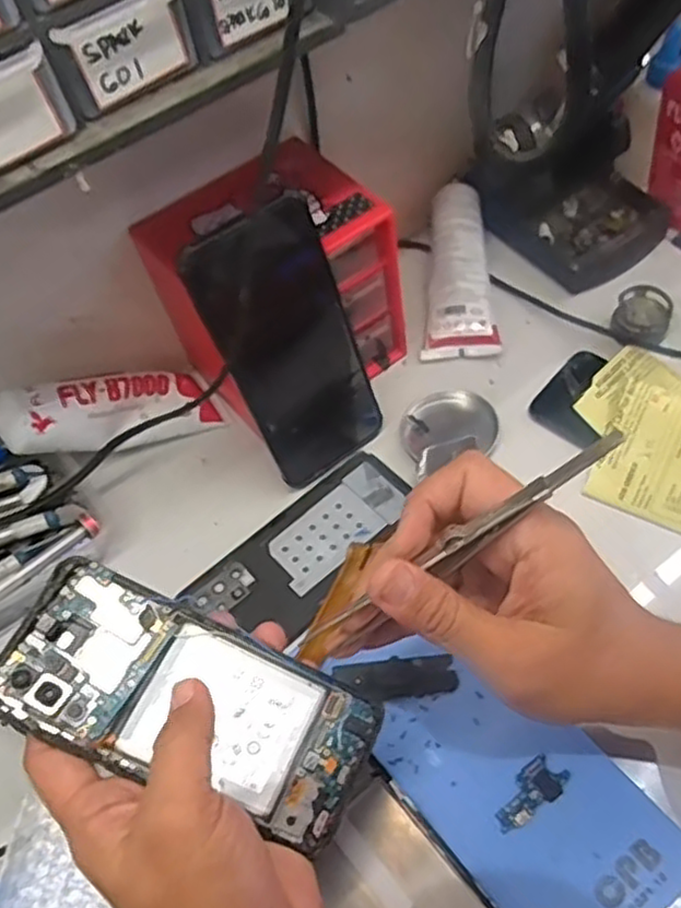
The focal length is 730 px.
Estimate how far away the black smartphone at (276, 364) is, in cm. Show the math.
Opposite edges: (231, 222), (353, 452)
True span across the view ≈ 15.1 cm
Span in pixels = √((353 - 231)² + (452 - 222)²) = 260 px
Distance from the camera = focal length × true span / span in pixels = 730 × 15.1 / 260 = 42.4 cm
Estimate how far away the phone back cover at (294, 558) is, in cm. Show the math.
Opposite edges: (234, 619), (408, 483)
True span across the view ≈ 13.9 cm
Span in pixels = √((408 - 234)² + (619 - 483)²) = 221 px
Distance from the camera = focal length × true span / span in pixels = 730 × 13.9 / 221 = 45.9 cm
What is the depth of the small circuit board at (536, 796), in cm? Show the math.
Opposite edges: (501, 830), (569, 772)
True span across the view ≈ 4.5 cm
Span in pixels = √((569 - 501)² + (830 - 772)²) = 89 px
Distance from the camera = focal length × true span / span in pixels = 730 × 4.5 / 89 = 36.9 cm
